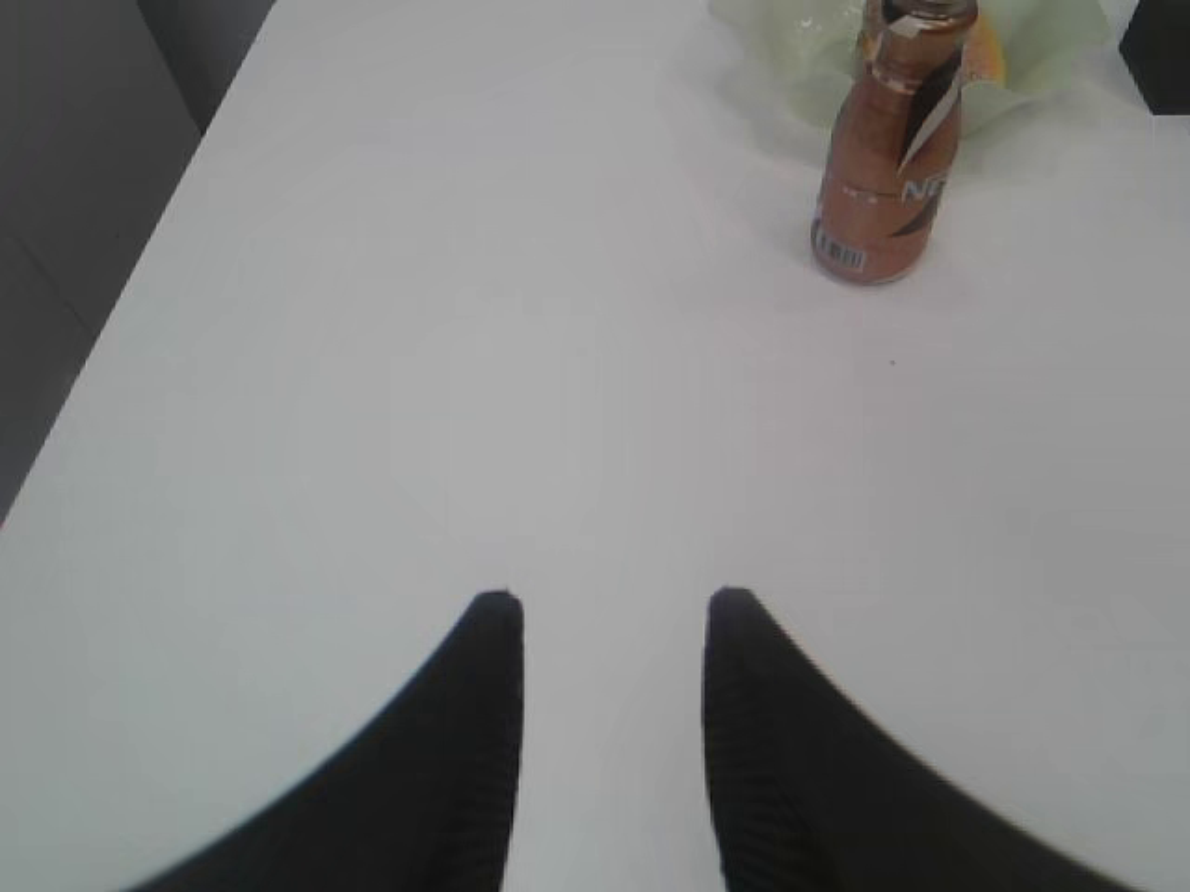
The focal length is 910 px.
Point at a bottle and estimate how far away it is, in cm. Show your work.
Position in the image: (895, 144)
Edge pixels: (837, 124), (956, 150)
Apparent size = sqrt((956 - 837)^2 + (150 - 124)^2) = 122 px
Physical size ≈ 5.5 cm
Depth = focal length * physical size / apparent size = 910 * 5.5 / 122 = 41.0 cm
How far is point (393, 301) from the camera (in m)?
0.491
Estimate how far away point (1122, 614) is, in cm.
37.0
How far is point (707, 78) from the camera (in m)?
0.600
